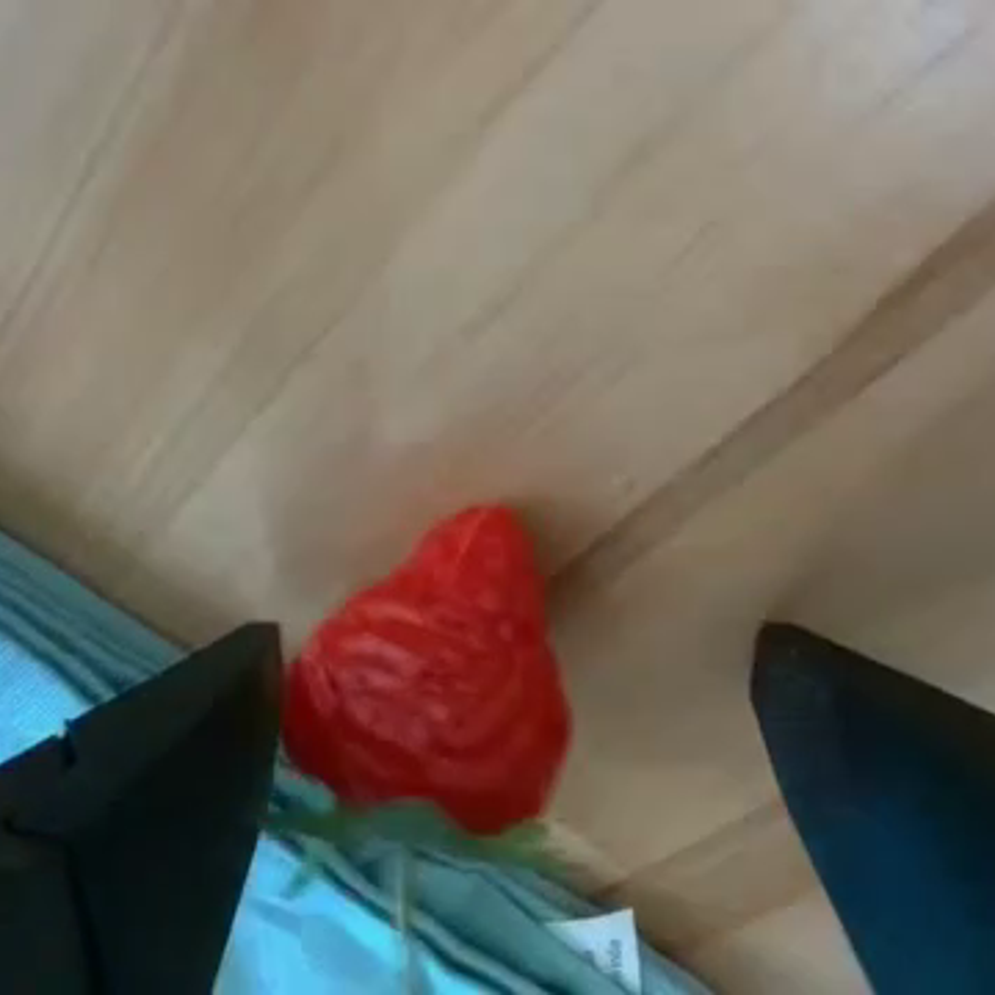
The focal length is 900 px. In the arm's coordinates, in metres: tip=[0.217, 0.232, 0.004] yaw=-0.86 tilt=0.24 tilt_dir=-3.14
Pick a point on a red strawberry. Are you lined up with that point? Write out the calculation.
Red strawberry: pixel (429, 686)
Where the gripper would land: (524, 663)
Gap right in the picture ≈ -0.008 m
Gap up in the picture ≈ 0.012 m, after correcting for the viewing angle (in raw pixels, the point is below the landing spot)
Picture right, in the arm's axes = (cos(yaw), sin(yaw)) = (cos(-0.86), sin(-0.86)) = (0.652, -0.758)
Picture up, in the arm's axes = (-sin(yaw), cos(yaw)) = (0.758, 0.652)
Move = gap right × picture right + gap up × picture up = -0.008 × (0.652, -0.758) + 0.012 × (0.758, 0.652) = (0.004, 0.014) m
Target = tip + move = (0.217, 0.232) + (0.004, 0.014) = (0.221, 0.246) m
Distance to move = √(0.004² + 0.014²) = 0.015 m
Lined up (within 0.02 m)? 0.015 < 0.02, so yes
